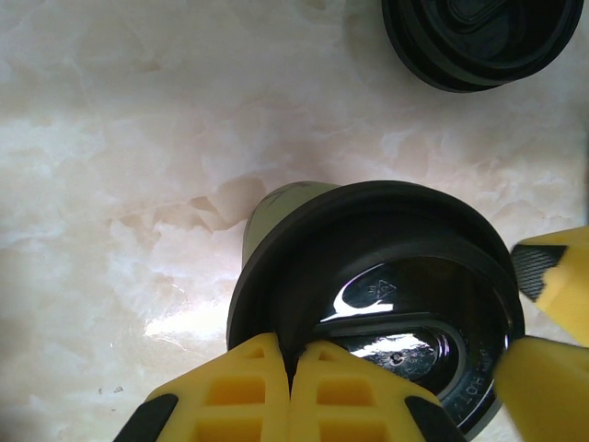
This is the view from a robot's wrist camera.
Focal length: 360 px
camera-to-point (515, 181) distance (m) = 0.227
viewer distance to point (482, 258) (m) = 0.086
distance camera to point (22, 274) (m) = 0.182
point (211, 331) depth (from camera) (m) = 0.211
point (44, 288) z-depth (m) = 0.186
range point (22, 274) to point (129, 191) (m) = 0.070
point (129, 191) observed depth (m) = 0.183
